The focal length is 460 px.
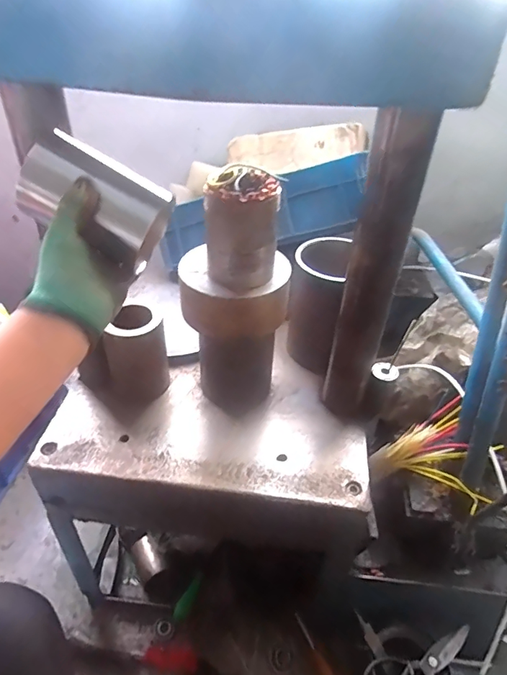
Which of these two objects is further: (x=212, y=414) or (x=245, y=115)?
(x=245, y=115)

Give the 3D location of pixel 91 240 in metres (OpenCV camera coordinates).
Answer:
(-0.173, -0.103, 0.488)

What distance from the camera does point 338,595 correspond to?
83.6cm

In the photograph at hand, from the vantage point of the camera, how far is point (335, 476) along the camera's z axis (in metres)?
0.616

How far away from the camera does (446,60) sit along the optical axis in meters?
0.398

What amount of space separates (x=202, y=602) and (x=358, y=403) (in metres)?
0.501

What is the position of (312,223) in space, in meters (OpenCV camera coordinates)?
(0.108, -0.208, 0.835)

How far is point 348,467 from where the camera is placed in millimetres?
631

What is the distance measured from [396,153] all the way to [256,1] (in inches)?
7.66

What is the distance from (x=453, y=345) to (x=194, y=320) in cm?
48.1

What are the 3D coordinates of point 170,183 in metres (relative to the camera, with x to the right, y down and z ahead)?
(-0.192, -0.355, 1.058)

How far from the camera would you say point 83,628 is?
33.44 inches

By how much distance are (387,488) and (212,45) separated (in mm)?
656

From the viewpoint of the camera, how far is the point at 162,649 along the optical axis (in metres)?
0.820

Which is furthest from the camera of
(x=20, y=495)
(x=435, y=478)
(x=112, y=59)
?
(x=20, y=495)

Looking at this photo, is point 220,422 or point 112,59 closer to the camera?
point 112,59

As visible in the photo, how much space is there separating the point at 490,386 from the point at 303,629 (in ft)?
1.846

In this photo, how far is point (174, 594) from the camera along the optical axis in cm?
85.5

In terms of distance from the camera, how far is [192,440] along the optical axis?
652 mm

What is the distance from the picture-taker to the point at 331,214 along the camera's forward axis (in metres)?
0.831

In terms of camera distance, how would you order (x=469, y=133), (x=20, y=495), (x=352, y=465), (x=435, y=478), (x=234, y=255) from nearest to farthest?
(x=234, y=255) < (x=352, y=465) < (x=435, y=478) < (x=469, y=133) < (x=20, y=495)

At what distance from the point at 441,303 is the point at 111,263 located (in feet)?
2.081
